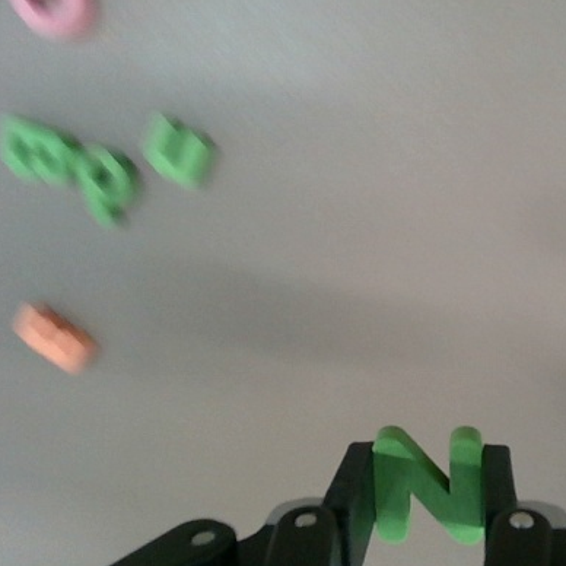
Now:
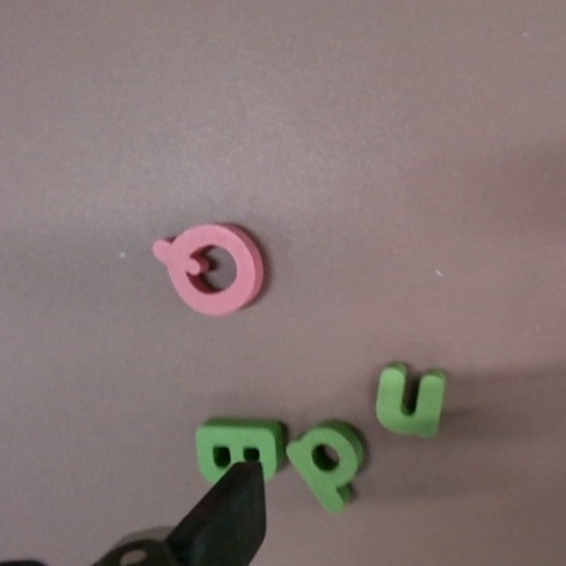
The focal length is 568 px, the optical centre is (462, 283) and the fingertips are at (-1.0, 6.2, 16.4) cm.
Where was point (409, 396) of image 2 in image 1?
[177, 148]
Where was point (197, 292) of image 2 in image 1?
[30, 9]
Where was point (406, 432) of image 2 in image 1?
[170, 178]
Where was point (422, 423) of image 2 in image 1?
[184, 176]
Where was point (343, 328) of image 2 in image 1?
[137, 77]
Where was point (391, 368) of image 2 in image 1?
[163, 117]
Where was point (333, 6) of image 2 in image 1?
out of view
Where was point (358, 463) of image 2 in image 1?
[123, 186]
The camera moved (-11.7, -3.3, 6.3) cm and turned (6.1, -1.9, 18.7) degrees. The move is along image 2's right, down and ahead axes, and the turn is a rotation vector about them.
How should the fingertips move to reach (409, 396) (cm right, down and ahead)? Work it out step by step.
Match in image 1: (177, 148)
Lens distortion: small
Without the rotation = (177, 148) rotated by (-6.1, 1.9, -18.7) degrees = (185, 303)
Parallax in x = 185 - 409 = -224 px
Pixels from centre = 185 - 462 = -277 px
Depth = (focal length · move right - pixels from centre · move ahead) / parallax = (568 · (-11.7) - (-277) · 6.3) / (-224) = (-6645.6 - (-1745.1)) / (-224) = -4900.5 / (-224) = 21.9 cm
Right of the camera = (x - centre x) · depth / focal length = (409 - 462) · 21.9 / 568 = -2.0 cm
Down from the camera = (y - centre y) · depth / focal length = (396 - 283) · 21.9 / 568 = 4.4 cm
Offset = (right, down, depth) - fingertips = (-2.0, 4.4, 21.9) - (-1.0, 6.2, 16.4) = (-1.0, -1.8, 5.5) cm
Between the fingers? no
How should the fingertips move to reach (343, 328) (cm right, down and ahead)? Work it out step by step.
Match in image 1: (137, 77)
Lens distortion: small
Without the rotation = (137, 77) rotated by (-6.1, 1.9, -18.7) degrees = (131, 251)
Parallax in x = 131 - 343 = -212 px
Pixels from centre = 131 - 462 = -331 px
Depth = (focal length · move right - pixels from centre · move ahead) / parallax = (568 · (-11.7) - (-331) · 6.3) / (-212) = (-6645.6 - (-2085.3)) / (-212) = -4560.3 / (-212) = 21.5 cm
Right of the camera = (x - centre x) · depth / focal length = (343 - 462) · 21.5 / 568 = -4.5 cm
Down from the camera = (y - centre y) · depth / focal length = (328 - 283) · 21.5 / 568 = 1.7 cm
Offset = (right, down, depth) - fingertips = (-4.5, 1.7, 21.5) - (-1.0, 6.2, 16.4) = (-3.5, -4.5, 5.1) cm
Between the fingers? no
